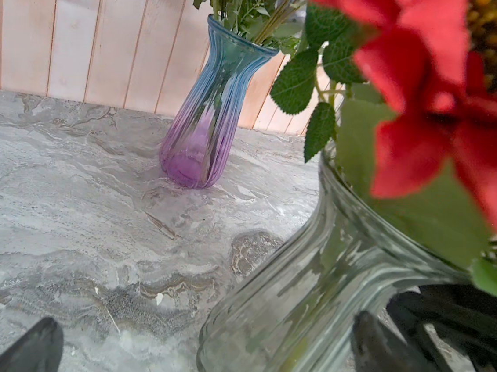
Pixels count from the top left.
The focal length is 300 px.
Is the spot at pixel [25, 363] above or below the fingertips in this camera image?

Below

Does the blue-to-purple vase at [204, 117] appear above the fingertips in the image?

Yes

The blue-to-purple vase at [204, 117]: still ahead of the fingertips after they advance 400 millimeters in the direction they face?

No

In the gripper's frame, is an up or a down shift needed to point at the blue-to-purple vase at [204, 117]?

Down

